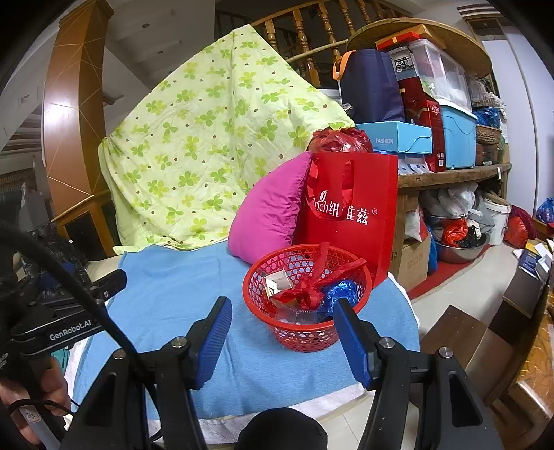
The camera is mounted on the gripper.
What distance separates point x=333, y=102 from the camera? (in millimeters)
Roughly 728 millimeters.

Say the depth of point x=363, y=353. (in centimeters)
Close to 8 centimeters.

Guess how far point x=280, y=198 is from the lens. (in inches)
It's roughly 24 inches from the lens.

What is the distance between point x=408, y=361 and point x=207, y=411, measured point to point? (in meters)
I'd say 0.39 meters.

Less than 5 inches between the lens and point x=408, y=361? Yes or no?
Yes

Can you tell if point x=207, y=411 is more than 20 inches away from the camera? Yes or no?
No

